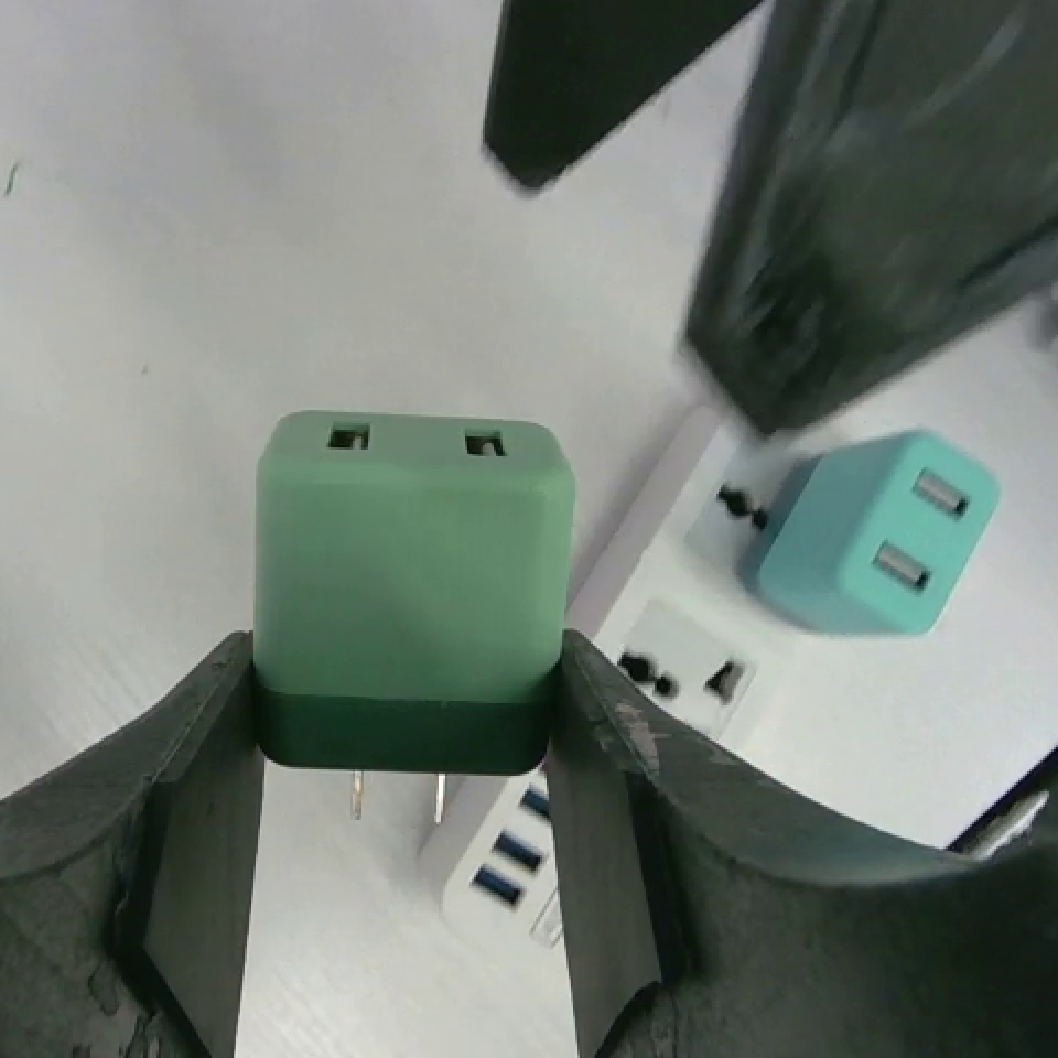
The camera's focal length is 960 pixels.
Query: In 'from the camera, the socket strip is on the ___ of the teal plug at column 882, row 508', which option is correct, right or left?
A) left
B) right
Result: A)
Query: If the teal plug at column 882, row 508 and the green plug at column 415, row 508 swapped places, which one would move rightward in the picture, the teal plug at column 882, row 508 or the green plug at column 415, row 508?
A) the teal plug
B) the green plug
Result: B)
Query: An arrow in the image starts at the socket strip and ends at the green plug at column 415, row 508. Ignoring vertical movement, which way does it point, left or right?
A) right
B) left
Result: B)
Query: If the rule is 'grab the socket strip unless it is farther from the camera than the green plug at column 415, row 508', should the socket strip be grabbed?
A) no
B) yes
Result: A)
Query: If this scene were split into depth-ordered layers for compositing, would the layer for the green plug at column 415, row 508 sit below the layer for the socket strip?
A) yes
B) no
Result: B)
